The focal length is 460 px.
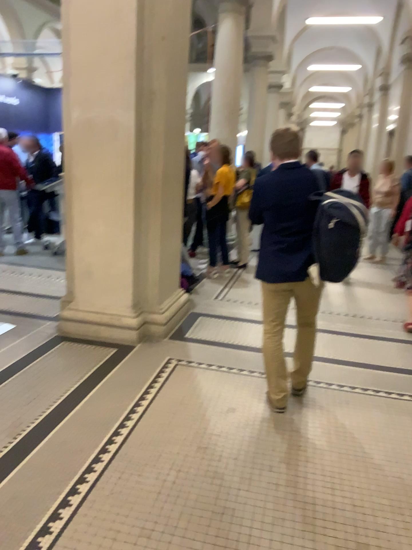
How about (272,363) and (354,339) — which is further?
(354,339)

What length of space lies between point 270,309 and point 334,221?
66cm

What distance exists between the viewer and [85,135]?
3.62 metres

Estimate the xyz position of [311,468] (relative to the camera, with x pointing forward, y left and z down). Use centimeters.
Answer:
(236, -53, 99)

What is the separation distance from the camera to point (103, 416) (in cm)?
271

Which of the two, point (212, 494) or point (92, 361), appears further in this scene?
point (92, 361)

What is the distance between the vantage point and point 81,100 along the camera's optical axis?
3.57 m

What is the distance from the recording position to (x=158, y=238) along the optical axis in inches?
153

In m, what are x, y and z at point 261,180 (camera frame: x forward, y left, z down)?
(2.69, -0.32, -0.54)

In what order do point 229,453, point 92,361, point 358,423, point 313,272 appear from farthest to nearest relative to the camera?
point 92,361 → point 358,423 → point 313,272 → point 229,453

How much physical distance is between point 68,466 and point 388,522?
4.94 ft

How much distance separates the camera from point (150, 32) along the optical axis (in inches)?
137

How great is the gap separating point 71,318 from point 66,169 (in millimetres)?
1229

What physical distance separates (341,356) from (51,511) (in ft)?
8.33

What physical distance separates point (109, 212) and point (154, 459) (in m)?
2.05

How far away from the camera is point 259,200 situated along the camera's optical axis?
269 cm

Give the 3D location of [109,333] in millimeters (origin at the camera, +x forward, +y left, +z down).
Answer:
(3824, 808, 494)

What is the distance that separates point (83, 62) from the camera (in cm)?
350

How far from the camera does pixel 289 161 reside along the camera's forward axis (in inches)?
105

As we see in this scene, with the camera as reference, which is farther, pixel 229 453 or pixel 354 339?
pixel 354 339

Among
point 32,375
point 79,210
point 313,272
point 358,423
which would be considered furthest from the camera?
point 79,210

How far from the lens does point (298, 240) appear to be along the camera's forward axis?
2.66 meters

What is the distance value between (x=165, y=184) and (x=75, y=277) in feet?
3.58
